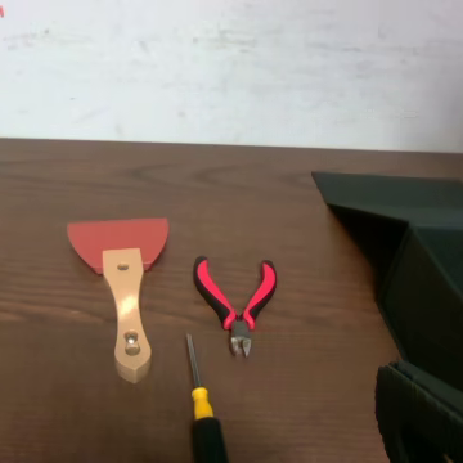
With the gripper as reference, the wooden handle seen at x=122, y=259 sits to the left.
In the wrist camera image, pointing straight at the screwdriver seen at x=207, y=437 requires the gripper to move down.
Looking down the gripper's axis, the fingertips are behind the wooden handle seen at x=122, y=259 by 25 centimetres.
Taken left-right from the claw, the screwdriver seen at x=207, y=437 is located 2 centimetres right.
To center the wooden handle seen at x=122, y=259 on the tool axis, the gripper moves 5 centimetres left and 11 centimetres down.
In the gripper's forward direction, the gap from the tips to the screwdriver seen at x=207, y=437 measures 9 centimetres.
